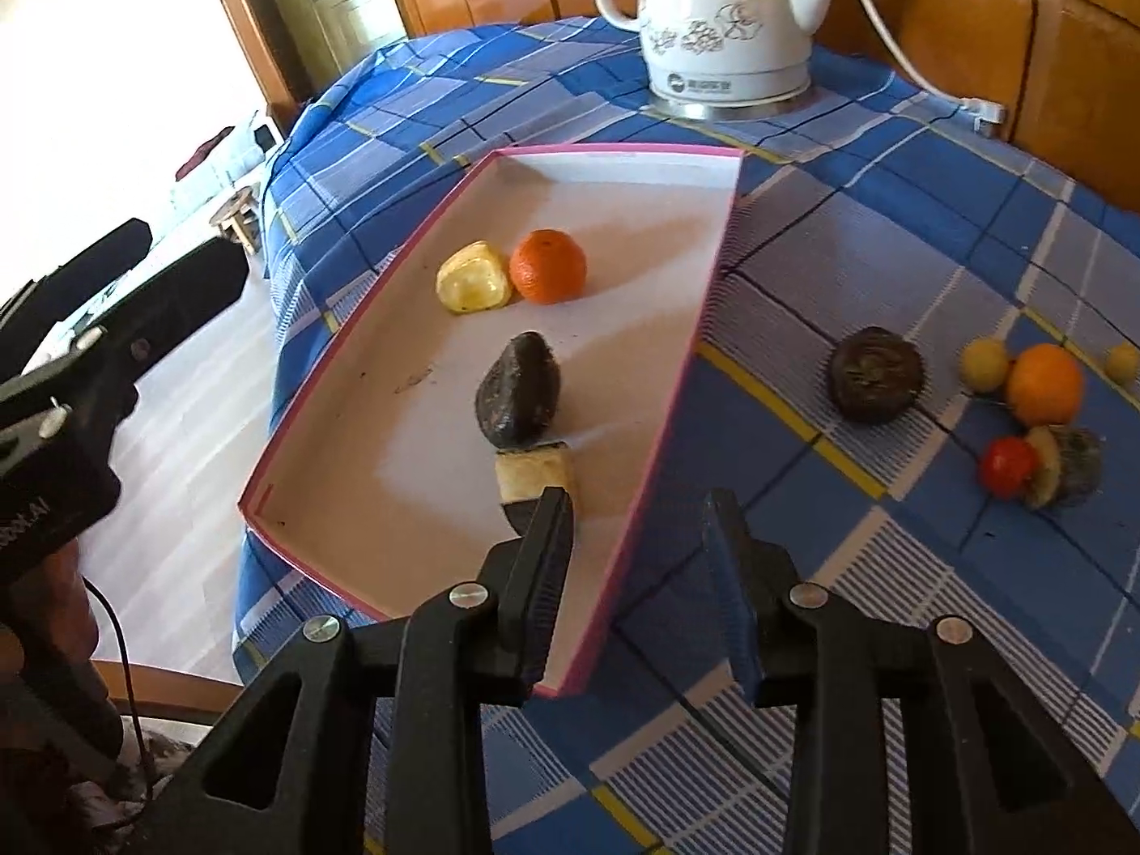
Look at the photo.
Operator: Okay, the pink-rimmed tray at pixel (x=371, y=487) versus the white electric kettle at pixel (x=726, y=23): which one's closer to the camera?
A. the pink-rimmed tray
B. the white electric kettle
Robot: A. the pink-rimmed tray
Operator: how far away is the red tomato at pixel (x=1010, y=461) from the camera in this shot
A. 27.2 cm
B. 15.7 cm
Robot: B. 15.7 cm
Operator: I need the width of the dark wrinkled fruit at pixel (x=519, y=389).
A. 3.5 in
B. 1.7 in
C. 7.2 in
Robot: B. 1.7 in
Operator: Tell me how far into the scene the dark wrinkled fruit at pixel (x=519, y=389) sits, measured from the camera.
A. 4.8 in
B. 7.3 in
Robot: B. 7.3 in
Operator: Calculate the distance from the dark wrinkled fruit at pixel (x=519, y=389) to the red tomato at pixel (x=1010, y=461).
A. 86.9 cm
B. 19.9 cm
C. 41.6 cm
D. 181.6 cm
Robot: B. 19.9 cm
